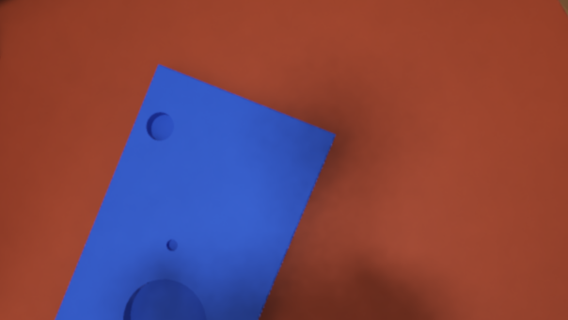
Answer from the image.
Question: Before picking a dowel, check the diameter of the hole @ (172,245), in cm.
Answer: 0.5

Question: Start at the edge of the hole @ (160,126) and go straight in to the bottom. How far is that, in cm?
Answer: 0.5

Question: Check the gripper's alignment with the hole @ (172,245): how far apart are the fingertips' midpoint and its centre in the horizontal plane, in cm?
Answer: 4.2

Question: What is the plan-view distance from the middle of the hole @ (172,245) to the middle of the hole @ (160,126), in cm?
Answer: 5.0

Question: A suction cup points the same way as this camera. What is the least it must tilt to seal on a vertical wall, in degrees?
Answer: 83

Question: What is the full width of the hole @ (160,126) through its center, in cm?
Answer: 1.2

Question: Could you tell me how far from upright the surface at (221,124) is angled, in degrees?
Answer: 90

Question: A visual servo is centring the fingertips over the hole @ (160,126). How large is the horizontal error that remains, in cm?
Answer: 8.0

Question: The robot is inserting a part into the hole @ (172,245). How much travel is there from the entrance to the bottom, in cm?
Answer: 0.3

